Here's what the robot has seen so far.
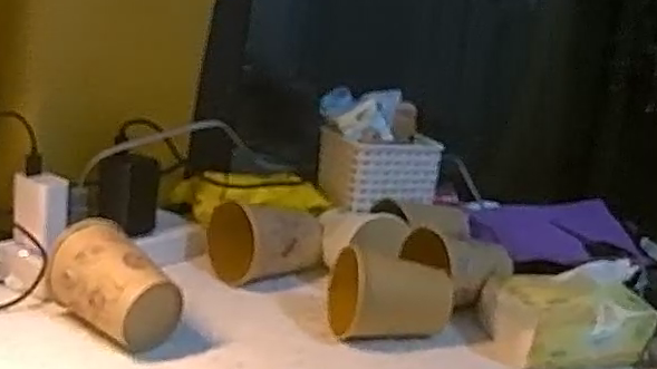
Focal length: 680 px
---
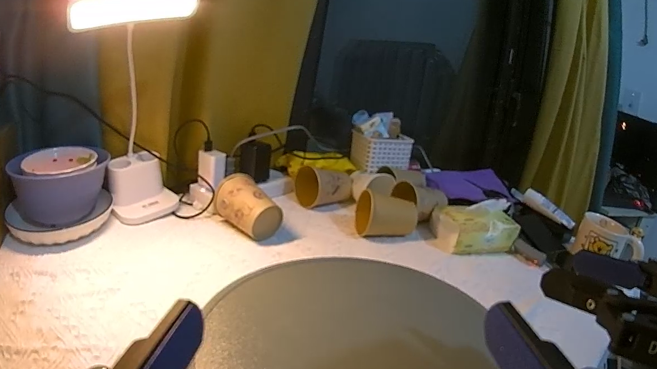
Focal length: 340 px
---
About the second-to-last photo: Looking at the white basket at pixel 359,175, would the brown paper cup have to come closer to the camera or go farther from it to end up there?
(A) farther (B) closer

(A)

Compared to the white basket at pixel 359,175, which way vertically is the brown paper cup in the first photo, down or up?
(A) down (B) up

(A)

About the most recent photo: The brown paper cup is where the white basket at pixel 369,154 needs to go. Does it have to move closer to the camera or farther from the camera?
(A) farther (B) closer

(B)

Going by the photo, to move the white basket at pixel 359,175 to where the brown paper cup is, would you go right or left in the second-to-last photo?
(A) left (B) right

(A)

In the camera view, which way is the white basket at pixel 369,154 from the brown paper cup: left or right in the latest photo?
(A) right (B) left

(A)

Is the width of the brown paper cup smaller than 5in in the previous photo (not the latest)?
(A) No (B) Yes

(B)

